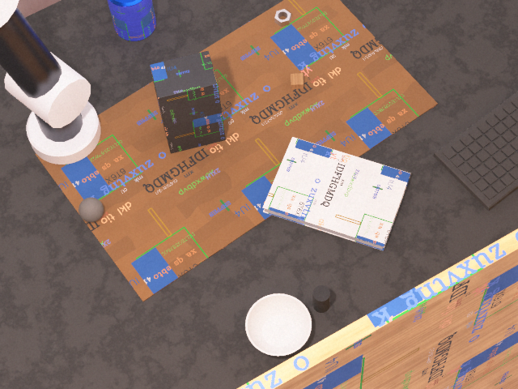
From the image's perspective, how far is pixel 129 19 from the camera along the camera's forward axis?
1996mm

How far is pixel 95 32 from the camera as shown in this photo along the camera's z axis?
6.791 ft

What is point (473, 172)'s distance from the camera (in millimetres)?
1892

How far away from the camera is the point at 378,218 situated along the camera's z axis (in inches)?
73.22

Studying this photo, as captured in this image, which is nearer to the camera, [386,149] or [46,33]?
[386,149]

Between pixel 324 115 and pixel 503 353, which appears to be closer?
pixel 503 353

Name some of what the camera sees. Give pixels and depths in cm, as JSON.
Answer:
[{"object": "ball", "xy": [91, 209], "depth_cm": 186.5}, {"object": "box", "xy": [188, 101], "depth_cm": 182.4}]

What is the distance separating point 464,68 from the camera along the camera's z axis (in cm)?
200.2

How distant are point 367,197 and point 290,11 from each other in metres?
0.395

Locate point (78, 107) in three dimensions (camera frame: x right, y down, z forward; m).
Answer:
(-0.284, -0.137, 1.854)

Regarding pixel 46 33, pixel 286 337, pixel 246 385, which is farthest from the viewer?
pixel 46 33

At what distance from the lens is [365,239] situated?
72.60 inches

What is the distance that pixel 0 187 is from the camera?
6.352ft

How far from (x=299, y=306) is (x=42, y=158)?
0.505m

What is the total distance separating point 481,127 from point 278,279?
0.422 metres

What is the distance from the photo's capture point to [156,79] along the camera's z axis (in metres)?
1.808

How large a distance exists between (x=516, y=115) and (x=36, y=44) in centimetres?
78.7

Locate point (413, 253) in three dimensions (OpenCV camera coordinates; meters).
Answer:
(0.244, 0.092, 1.850)
